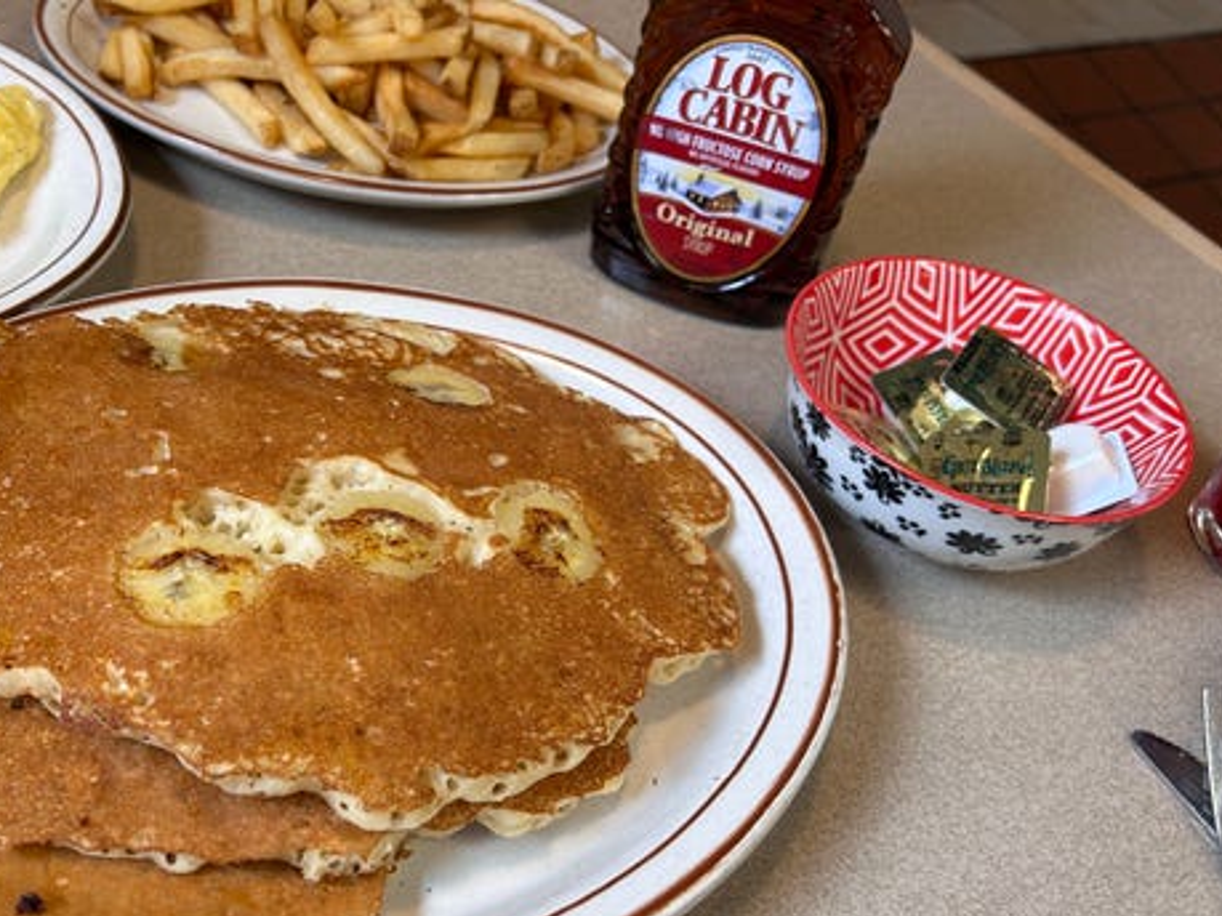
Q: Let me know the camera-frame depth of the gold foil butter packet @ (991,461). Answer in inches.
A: 21.6 inches
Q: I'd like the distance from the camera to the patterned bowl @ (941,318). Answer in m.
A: 0.609 metres
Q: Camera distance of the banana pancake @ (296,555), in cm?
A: 45.1 centimetres
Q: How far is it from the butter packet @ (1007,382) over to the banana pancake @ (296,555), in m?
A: 0.240 metres
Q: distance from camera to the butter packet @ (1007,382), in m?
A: 0.582 metres
